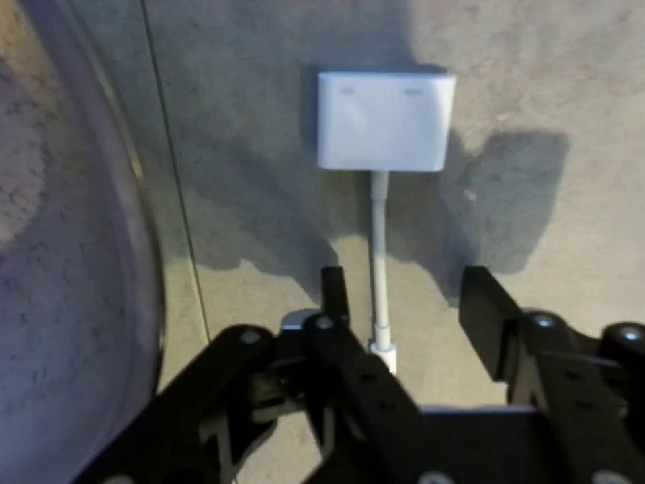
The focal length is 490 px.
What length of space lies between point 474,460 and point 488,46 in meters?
0.112

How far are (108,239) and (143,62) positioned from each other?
0.055m

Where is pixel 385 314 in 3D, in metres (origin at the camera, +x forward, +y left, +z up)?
(0.176, -0.022, -0.026)

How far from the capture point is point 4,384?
0.165m

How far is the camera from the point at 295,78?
0.480 ft

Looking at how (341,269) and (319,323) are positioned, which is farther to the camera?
(341,269)

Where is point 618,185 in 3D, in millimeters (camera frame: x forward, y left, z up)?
(159, -94, 18)

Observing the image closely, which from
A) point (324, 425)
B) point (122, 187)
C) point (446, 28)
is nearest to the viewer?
point (122, 187)

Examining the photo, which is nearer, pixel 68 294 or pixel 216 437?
pixel 216 437

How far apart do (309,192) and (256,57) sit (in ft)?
0.145

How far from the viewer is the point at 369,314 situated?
0.592ft

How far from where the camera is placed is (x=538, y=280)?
0.570 feet

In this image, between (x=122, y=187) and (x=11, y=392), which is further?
(x=11, y=392)

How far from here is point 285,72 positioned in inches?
5.73

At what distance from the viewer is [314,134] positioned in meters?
0.153

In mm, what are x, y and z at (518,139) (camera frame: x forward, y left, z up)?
(153, -60, 32)

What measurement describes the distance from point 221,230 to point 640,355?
4.84 inches

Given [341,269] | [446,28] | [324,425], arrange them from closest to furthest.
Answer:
[324,425] → [446,28] → [341,269]

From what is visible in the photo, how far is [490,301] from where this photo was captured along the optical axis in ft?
0.465

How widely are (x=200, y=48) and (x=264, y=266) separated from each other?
0.240 ft

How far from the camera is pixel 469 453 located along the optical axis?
0.280 feet

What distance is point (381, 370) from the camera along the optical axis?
0.324 feet

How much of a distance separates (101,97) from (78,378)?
10.6 cm
